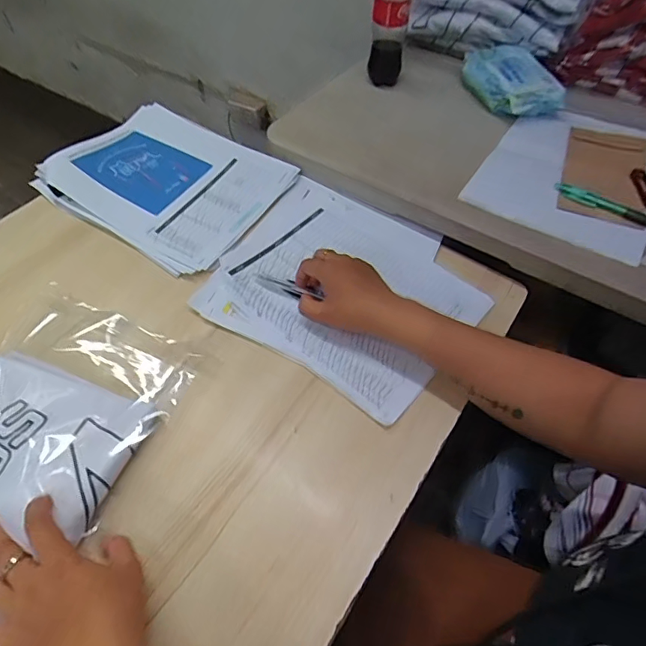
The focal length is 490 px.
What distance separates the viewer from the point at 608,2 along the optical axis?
67.8 centimetres

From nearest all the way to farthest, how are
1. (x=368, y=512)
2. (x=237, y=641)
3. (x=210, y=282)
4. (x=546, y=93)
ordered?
(x=237, y=641) < (x=368, y=512) < (x=210, y=282) < (x=546, y=93)

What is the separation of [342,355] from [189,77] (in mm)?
1453

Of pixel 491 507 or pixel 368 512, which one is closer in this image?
pixel 368 512

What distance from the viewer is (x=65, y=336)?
534 mm

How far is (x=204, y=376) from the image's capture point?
511mm

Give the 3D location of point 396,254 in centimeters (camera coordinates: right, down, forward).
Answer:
(9.4, -8.7, 61.6)

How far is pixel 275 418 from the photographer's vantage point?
0.492 meters

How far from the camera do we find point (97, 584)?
344 mm

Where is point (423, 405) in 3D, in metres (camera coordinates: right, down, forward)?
(0.104, 0.085, 0.503)

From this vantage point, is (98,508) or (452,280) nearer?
(98,508)

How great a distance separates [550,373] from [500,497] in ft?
1.616

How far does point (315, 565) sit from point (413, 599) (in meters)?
0.118

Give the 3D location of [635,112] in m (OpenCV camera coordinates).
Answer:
(0.474, -0.320, 0.737)

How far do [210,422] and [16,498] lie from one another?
0.555 feet

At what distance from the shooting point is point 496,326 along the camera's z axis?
23.71 inches

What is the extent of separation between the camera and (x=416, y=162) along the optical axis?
812 millimetres

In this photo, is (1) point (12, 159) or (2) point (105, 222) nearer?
(2) point (105, 222)

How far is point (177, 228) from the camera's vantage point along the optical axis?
619 mm

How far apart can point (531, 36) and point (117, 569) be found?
901 millimetres

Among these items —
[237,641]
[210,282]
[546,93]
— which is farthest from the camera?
[546,93]

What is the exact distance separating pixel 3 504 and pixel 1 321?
0.228 meters

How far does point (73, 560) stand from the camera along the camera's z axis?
35.2cm
